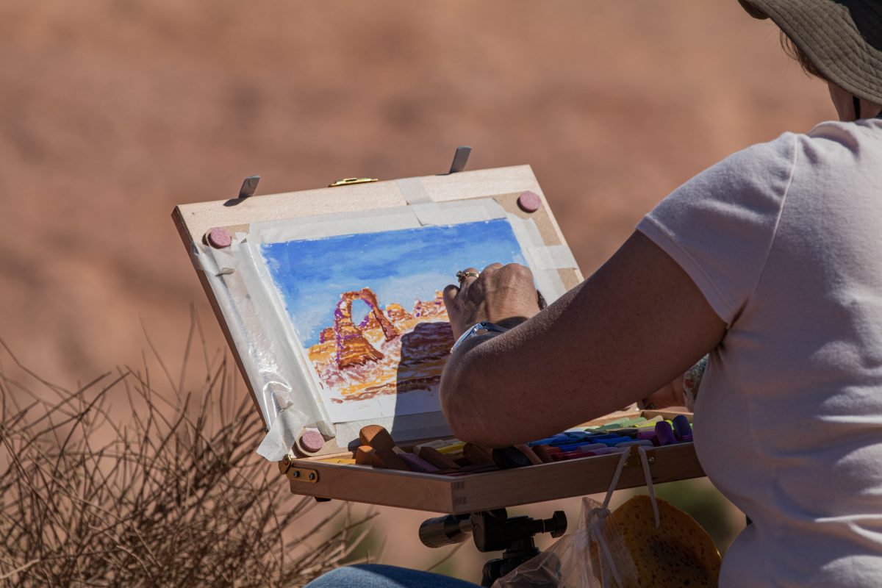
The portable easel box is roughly 0.41 metres across.
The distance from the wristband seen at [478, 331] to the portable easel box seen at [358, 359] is 0.40 metres.
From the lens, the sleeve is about 1.24 metres away.
